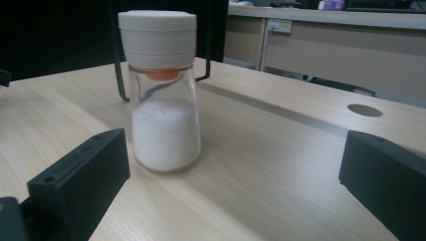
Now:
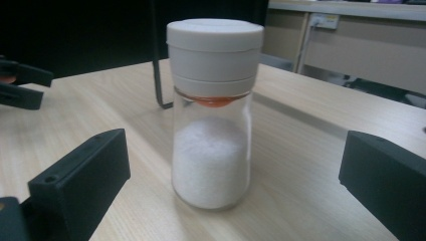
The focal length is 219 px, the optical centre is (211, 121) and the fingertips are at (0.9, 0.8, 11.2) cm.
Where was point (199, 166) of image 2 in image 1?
[153, 130]
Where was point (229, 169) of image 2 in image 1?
[179, 132]
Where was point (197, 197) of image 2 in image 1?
[155, 159]
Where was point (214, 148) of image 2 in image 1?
[165, 115]
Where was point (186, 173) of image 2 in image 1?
[143, 138]
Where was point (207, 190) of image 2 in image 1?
[162, 152]
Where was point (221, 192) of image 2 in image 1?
[175, 153]
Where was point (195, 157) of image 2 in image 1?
[150, 123]
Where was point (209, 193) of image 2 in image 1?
[164, 154]
